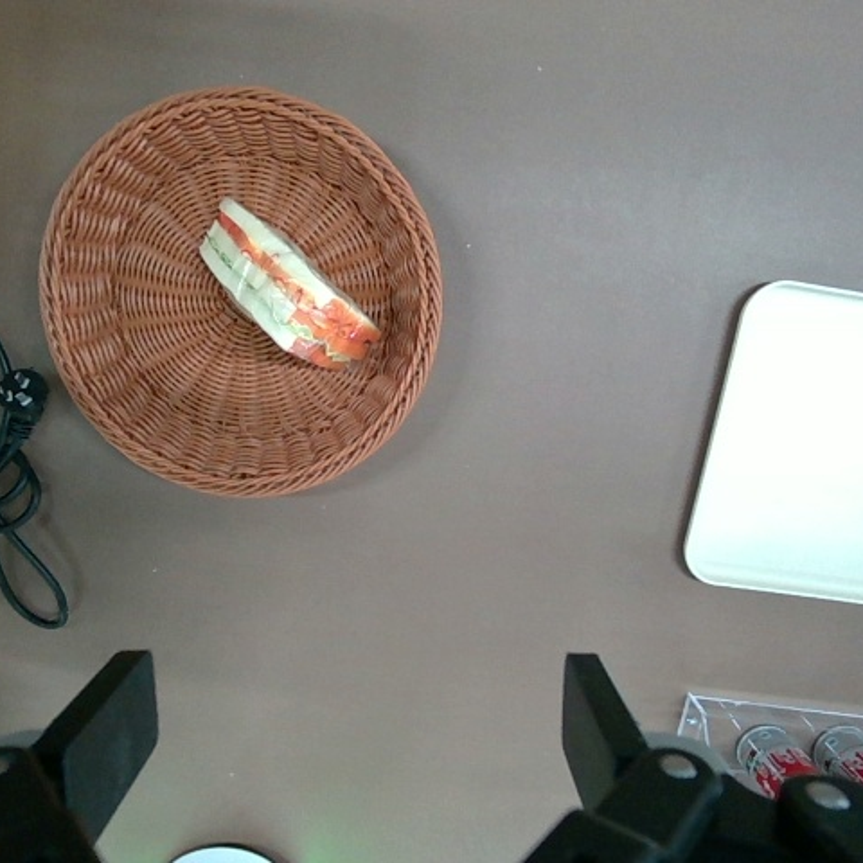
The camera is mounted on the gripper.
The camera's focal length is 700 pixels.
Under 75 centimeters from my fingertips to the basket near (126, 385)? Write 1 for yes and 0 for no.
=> 1
